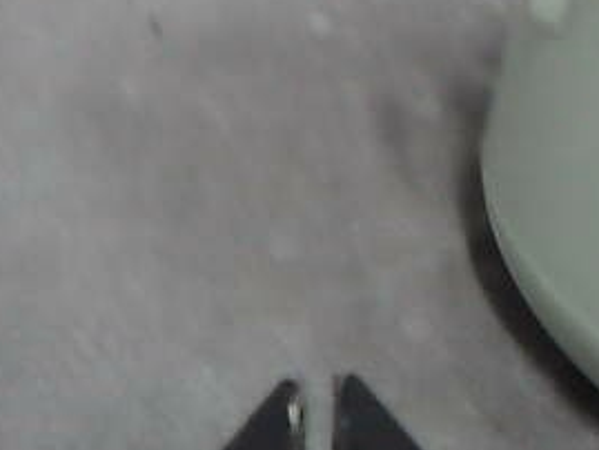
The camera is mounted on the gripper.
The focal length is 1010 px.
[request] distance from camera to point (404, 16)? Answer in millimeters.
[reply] 496mm or so.
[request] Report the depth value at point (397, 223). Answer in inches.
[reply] I'd say 14.0in.
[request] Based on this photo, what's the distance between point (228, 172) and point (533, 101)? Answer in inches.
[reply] 5.3in
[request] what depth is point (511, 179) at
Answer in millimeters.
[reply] I'd estimate 293mm.
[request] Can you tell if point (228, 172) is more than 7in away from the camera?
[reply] yep
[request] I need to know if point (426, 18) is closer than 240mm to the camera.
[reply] nope
